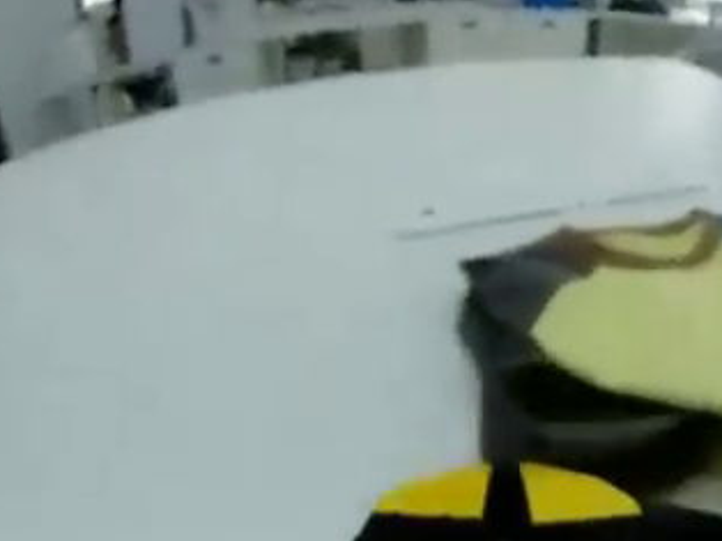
**Question:** How far into the scene is the spot at column 440, row 153, counting from the camera?
**Answer:** 49.2 centimetres

**Question:** The spot at column 297, row 503: less than 10 centimetres from camera? Answer yes or no.
**Answer:** no

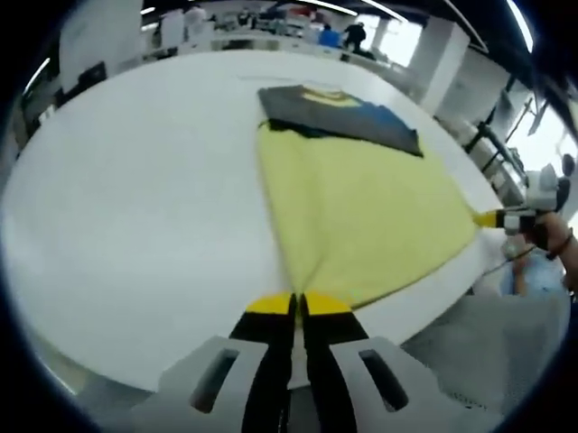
**Question:** How far into the scene is the spot at column 362, row 203, counting from the camera?
**Answer:** 20.2 centimetres

**Question:** The spot at column 439, row 313: less than 6 centimetres from camera? Answer yes or no.
**Answer:** no

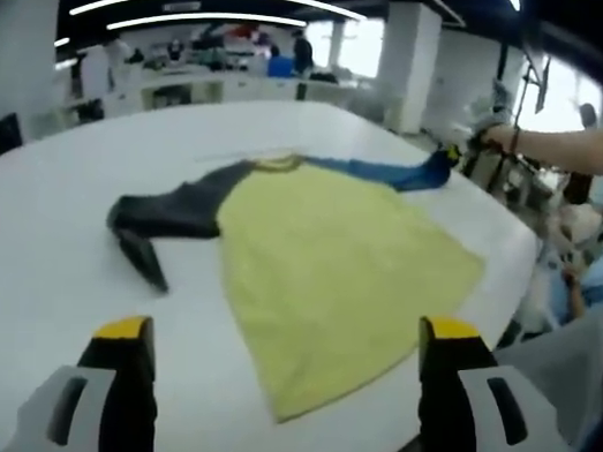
**Question:** How far into the scene is the spot at column 465, row 90, counting from the camera?
**Answer:** 321.0 centimetres

**Question:** The spot at column 405, row 66: less than 100 centimetres from camera? Answer yes or no.
**Answer:** no

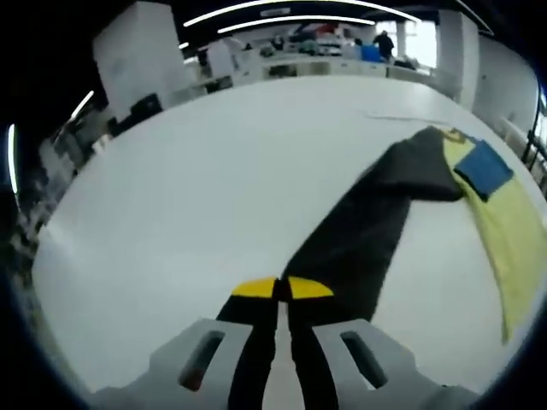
**Question:** How far into the scene is the spot at column 147, row 114, counting from the camera?
**Answer:** 155.5 centimetres

**Question:** The spot at column 251, row 91: less than 30 centimetres from camera? Answer yes or no.
**Answer:** no

